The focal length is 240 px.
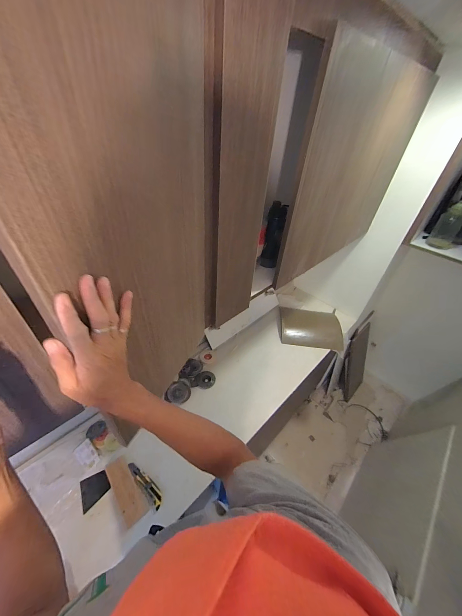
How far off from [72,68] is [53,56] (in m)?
0.016

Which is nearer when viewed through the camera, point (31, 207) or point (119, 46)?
point (31, 207)

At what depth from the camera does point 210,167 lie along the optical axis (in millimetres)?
474

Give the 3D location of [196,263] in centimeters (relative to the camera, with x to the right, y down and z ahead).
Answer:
(-7.6, -9.7, 51.7)

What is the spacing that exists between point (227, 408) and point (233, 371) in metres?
0.198

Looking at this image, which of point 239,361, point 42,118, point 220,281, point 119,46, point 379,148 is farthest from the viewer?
point 239,361

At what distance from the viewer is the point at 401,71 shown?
2.564ft

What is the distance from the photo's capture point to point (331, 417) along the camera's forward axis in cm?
228.0

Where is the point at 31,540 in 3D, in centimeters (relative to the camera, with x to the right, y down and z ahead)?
(-25.3, 29.4, 30.2)

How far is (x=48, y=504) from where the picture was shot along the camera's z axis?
33.58 inches

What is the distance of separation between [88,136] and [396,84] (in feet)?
3.546

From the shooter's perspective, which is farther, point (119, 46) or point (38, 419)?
point (38, 419)

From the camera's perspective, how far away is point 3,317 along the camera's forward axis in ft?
1.091

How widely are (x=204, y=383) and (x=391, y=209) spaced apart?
56.12 inches

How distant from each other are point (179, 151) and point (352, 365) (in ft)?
7.895

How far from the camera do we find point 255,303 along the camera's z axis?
5.426ft

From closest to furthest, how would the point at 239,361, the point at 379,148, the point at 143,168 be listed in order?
the point at 143,168 < the point at 379,148 < the point at 239,361

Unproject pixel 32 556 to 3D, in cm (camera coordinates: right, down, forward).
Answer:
(-24.8, 31.1, 29.7)

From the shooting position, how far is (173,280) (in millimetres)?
458

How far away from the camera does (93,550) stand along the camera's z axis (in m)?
0.783

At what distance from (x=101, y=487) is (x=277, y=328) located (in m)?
1.218

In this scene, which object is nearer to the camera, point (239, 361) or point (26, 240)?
point (26, 240)

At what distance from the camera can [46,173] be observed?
204mm
